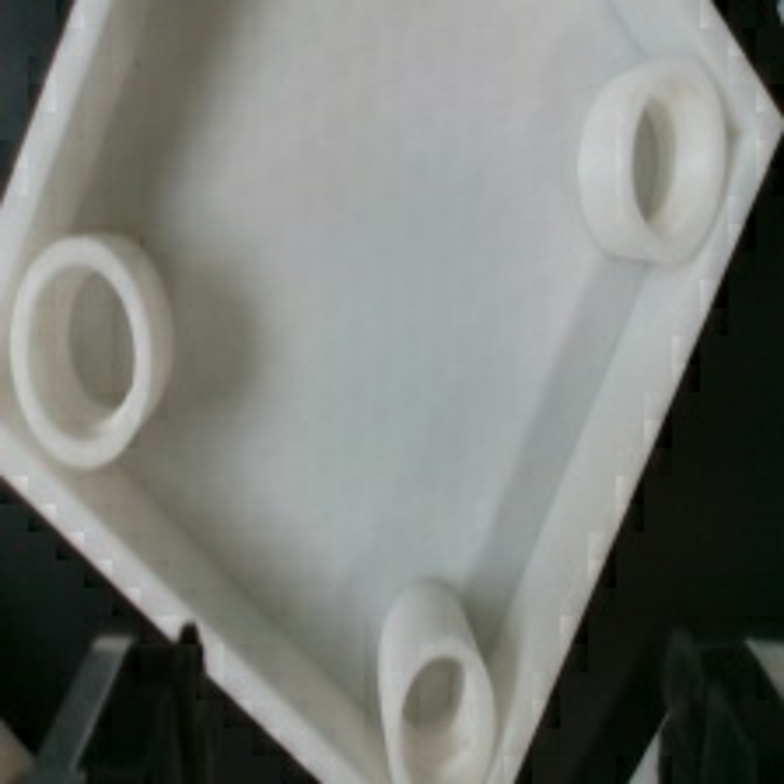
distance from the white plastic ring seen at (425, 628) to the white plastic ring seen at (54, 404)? 10.8 cm
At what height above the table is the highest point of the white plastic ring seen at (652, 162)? 2.8 cm
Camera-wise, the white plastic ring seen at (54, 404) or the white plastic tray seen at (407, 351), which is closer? The white plastic ring
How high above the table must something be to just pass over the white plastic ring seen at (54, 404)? 2.7 cm
